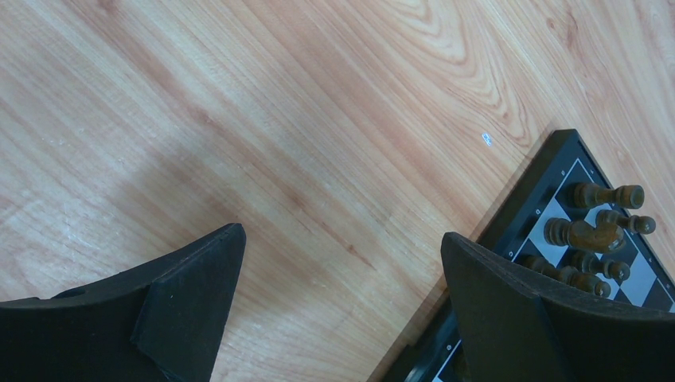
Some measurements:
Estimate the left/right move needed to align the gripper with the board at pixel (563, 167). Right 13.6 cm.
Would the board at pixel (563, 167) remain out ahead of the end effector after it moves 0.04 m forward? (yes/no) Yes.
